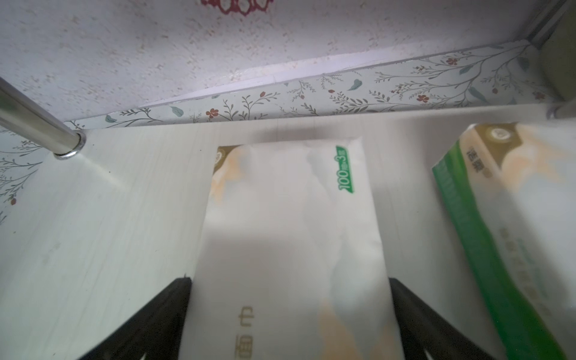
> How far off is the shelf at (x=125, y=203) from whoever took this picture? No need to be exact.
Approximately 172 mm
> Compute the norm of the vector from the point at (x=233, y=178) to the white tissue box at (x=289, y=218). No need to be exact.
Approximately 37 mm
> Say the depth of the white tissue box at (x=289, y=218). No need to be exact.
Approximately 96 mm
